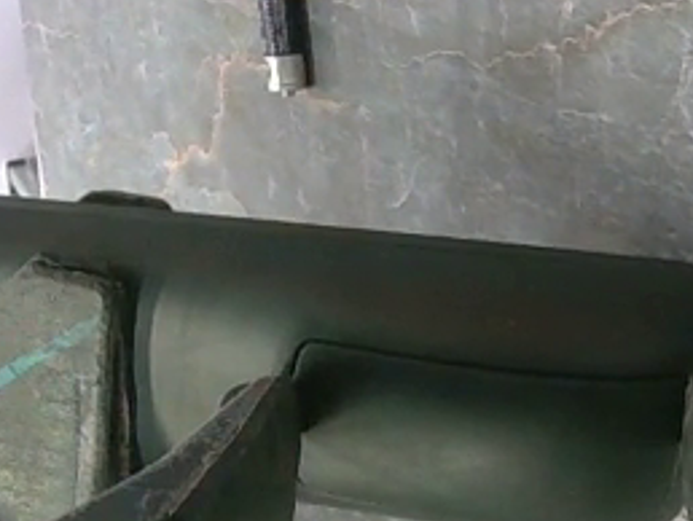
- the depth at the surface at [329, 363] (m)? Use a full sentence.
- The z-distance from the camera to the surface at [329, 363] is 0.152 meters.
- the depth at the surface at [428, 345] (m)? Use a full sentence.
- The z-distance from the camera to the surface at [428, 345] is 0.151 meters.
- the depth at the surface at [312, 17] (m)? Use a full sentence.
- The z-distance from the camera to the surface at [312, 17] is 0.262 meters.
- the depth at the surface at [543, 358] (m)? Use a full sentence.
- The z-distance from the camera to the surface at [543, 358] is 0.148 meters.
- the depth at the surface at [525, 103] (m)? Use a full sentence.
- The z-distance from the camera to the surface at [525, 103] is 0.190 meters.
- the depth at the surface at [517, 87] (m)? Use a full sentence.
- The z-distance from the camera to the surface at [517, 87] is 0.192 meters.
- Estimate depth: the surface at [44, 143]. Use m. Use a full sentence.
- The surface at [44, 143] is at a depth of 0.573 meters.
